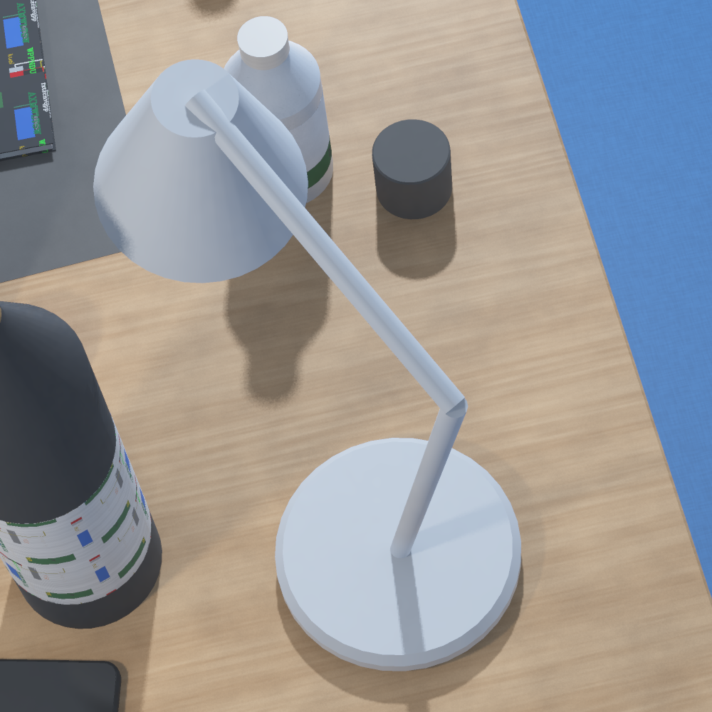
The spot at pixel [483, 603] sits 3.8 ft from the camera.
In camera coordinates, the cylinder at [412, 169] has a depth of 4.1 ft.
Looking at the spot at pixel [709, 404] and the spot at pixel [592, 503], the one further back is the spot at pixel [709, 404].
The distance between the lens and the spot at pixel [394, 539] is 3.8 ft.
